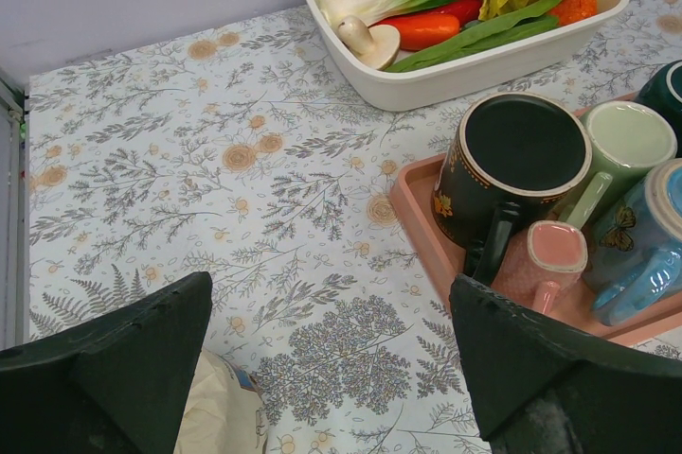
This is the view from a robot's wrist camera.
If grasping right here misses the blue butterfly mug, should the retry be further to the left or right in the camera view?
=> Right
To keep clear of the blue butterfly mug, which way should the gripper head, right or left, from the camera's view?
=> Left
